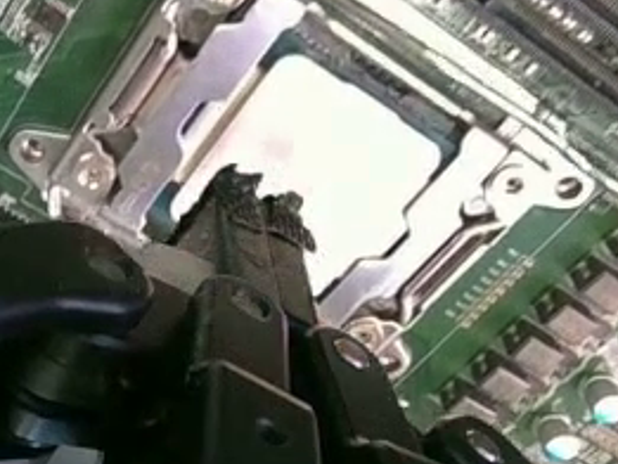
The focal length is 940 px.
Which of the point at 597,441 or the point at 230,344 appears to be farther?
the point at 597,441

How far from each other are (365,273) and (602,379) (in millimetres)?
64

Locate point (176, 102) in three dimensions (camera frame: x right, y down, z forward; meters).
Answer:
(-0.025, -0.024, 0.178)

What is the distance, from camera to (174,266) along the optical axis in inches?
5.07

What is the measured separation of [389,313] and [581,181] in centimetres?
4.7

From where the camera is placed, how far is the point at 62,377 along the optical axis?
0.103m

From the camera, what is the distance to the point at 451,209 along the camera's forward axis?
0.194m

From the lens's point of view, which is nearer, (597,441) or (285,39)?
(285,39)

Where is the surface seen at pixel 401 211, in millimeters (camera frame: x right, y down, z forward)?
(18, -4, 193)

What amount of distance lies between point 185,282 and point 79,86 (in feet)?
0.236

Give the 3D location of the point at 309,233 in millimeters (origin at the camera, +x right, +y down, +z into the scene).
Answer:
(0, 0, 187)

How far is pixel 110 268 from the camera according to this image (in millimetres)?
112

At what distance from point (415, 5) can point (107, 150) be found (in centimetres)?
6.4

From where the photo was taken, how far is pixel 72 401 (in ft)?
0.342

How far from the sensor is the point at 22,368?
101 mm

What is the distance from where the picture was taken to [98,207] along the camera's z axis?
0.190m

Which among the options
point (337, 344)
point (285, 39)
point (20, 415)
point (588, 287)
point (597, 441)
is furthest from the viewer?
point (597, 441)

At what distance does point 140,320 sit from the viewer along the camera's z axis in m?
0.112

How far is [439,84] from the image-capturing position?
0.603 ft

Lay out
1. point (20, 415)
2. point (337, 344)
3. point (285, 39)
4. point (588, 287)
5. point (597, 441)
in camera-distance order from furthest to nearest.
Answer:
point (597, 441) > point (588, 287) > point (285, 39) > point (337, 344) > point (20, 415)

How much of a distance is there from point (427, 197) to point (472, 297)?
0.032 meters

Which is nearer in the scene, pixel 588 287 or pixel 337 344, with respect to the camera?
pixel 337 344
